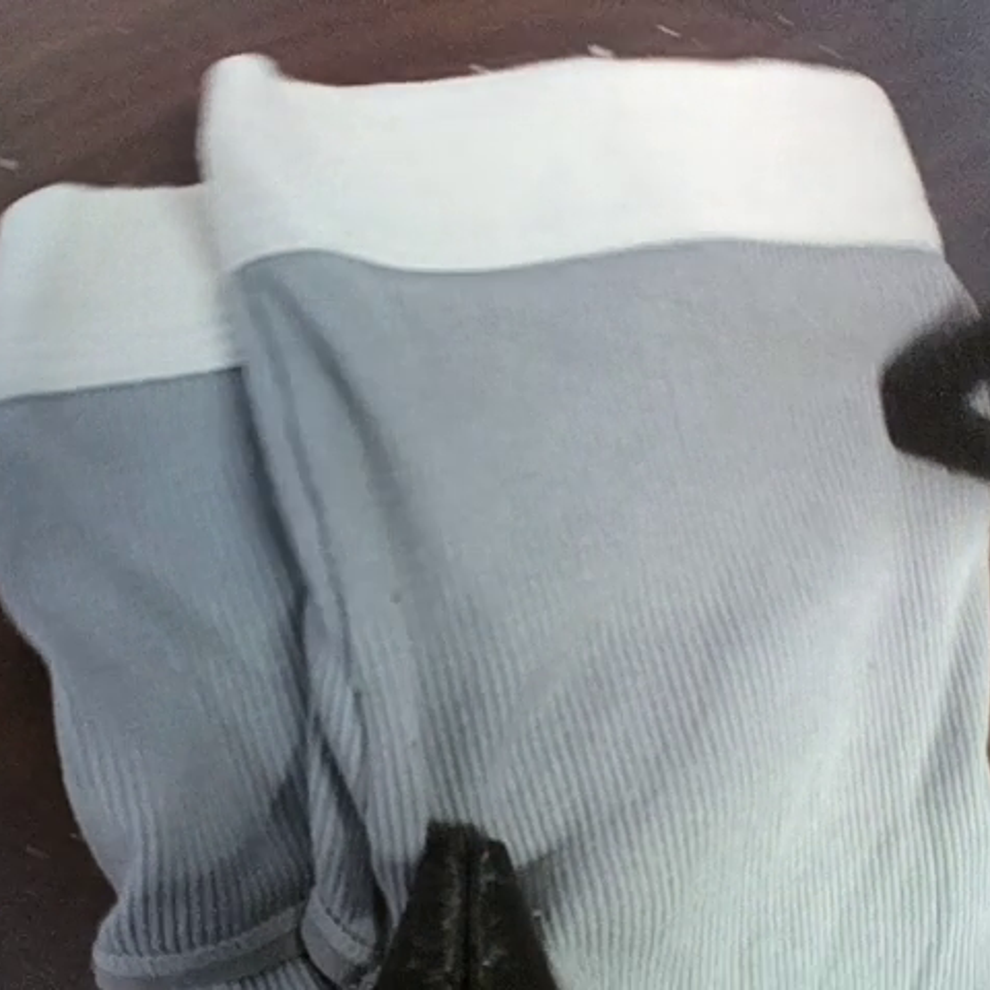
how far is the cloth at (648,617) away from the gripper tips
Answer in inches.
It's 2 in.
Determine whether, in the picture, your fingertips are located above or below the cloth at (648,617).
In the picture, the fingertips are below the cloth at (648,617).
